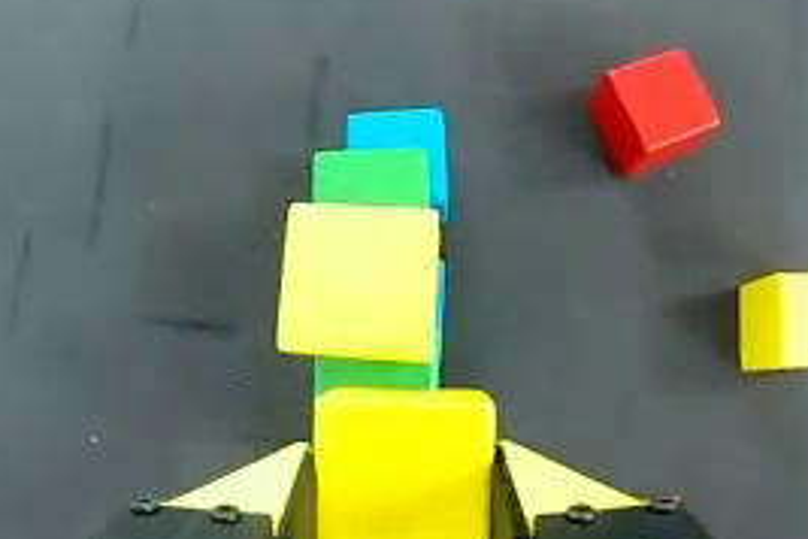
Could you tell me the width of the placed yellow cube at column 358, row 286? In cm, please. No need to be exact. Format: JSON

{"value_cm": 3}

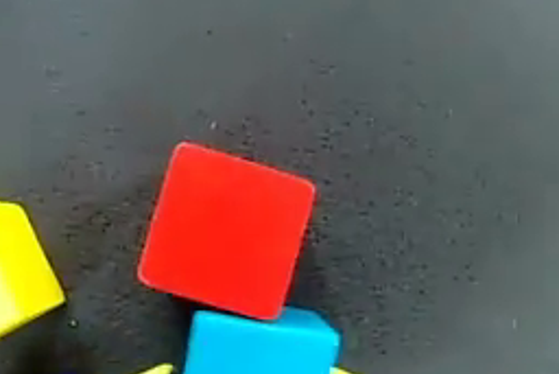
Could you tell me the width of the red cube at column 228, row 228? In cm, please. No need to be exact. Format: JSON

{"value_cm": 3}

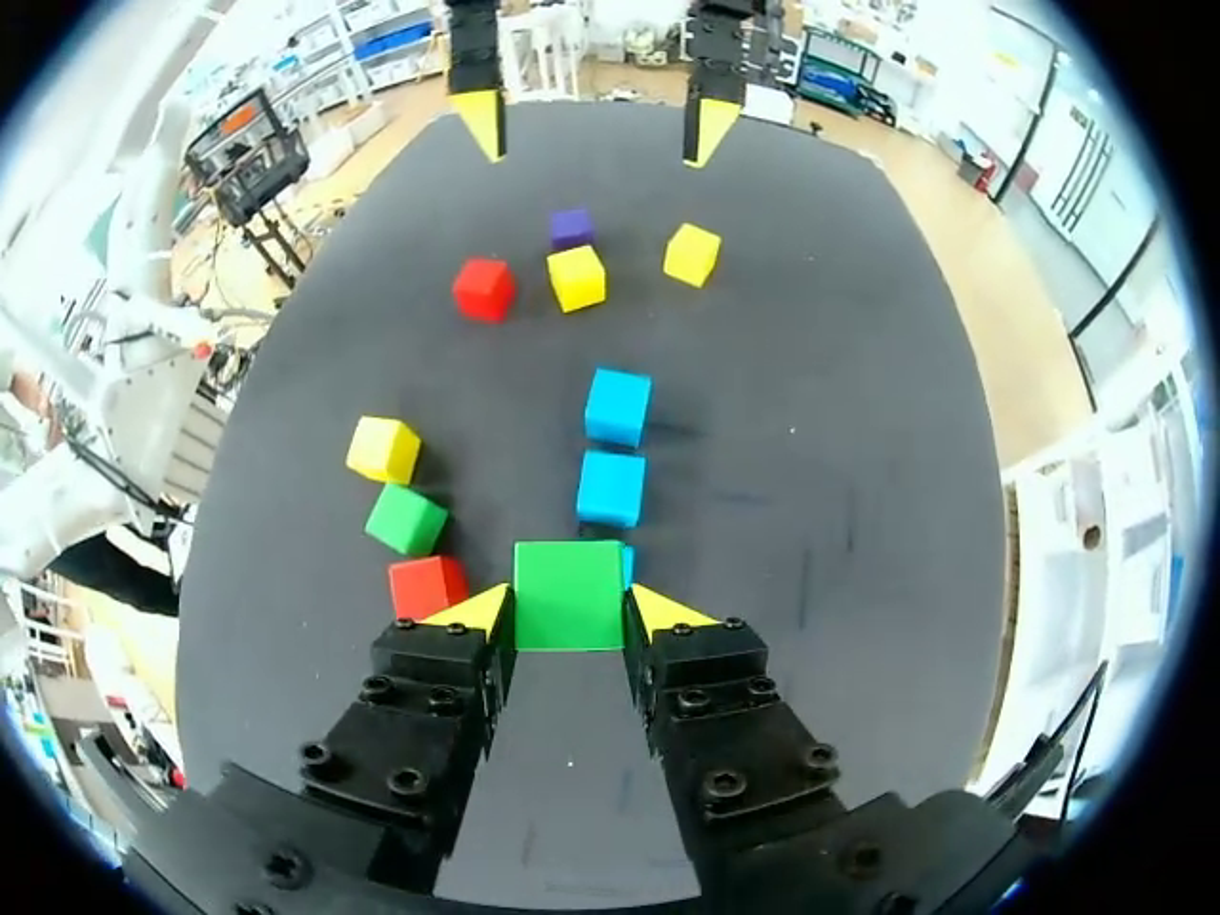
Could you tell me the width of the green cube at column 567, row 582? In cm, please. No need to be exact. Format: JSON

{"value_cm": 3}

